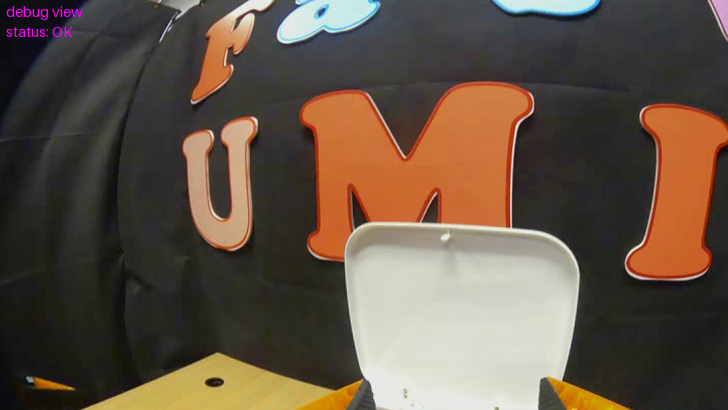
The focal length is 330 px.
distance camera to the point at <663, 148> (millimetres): 280
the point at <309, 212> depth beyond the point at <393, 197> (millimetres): 84
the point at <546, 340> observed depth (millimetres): 170
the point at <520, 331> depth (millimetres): 182
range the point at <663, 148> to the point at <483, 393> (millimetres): 405
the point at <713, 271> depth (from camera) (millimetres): 247
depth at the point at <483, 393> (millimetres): 198
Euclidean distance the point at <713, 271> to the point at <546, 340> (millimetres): 385
